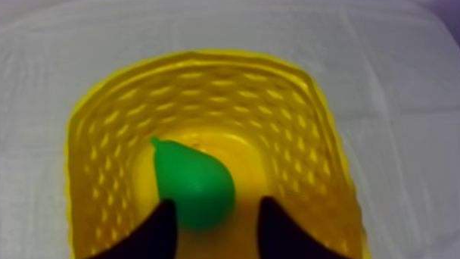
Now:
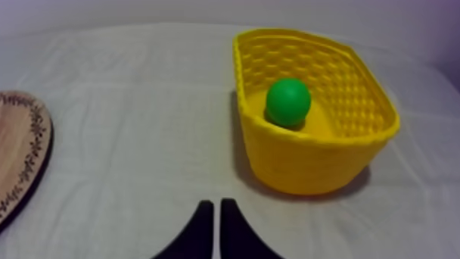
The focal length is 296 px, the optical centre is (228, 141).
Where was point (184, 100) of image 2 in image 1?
[56, 174]
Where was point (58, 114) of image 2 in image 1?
out of view
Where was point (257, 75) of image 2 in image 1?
[145, 124]
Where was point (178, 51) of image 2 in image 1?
[50, 62]
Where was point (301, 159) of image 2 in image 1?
out of view
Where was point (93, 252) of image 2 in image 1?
out of view
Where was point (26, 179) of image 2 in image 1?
out of view
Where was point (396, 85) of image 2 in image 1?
[386, 63]
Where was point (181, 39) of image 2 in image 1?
[58, 32]
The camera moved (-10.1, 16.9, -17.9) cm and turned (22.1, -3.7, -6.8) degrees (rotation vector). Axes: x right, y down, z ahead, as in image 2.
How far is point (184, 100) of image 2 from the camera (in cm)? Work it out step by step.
Match in image 1: (56, 174)
Lens distortion: too large to triangulate
Depth ≈ 41.9 cm
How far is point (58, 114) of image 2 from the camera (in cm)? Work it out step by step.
Match in image 1: out of view, so can't triangulate
Depth ≈ 37.3 cm
